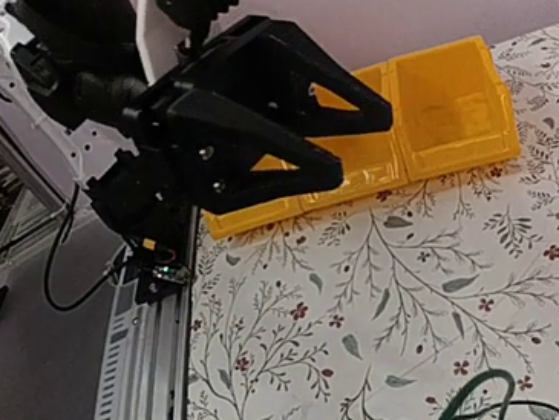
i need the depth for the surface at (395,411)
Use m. 0.384 m
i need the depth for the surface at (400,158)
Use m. 0.522 m
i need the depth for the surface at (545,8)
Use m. 0.715 m
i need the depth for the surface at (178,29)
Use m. 0.247 m
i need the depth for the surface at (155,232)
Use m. 0.654 m
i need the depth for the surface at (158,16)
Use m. 0.235 m
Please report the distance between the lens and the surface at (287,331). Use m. 0.497 m
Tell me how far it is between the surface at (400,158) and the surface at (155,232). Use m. 0.320 m
